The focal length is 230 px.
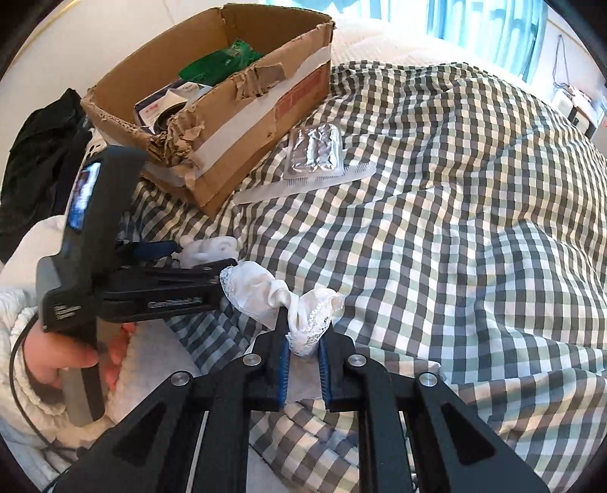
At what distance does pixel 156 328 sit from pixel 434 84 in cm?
43.5

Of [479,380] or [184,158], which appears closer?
[479,380]

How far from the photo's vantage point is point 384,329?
5.97 inches

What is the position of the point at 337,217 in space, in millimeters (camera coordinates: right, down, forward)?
(33, -36, 223)

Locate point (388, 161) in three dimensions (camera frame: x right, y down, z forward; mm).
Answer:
(98, -108, 243)

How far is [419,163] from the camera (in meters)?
0.223

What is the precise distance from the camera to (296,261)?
0.197 m

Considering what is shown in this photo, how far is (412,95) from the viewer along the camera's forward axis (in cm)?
23.2

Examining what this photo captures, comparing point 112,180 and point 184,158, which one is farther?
point 184,158

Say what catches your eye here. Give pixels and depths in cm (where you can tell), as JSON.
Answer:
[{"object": "gingham bedspread", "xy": [455, 228], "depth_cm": 19.7}, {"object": "white lace cloth", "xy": [288, 300]}]

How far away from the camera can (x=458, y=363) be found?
0.120m

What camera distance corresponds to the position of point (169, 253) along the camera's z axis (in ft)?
0.743

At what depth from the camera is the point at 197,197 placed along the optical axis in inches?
7.94

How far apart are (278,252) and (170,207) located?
0.168m

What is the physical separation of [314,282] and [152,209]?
220 mm

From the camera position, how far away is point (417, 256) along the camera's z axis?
18.9 cm

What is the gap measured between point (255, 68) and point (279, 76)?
34mm

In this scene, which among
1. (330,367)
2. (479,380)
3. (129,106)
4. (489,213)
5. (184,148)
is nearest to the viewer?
(330,367)
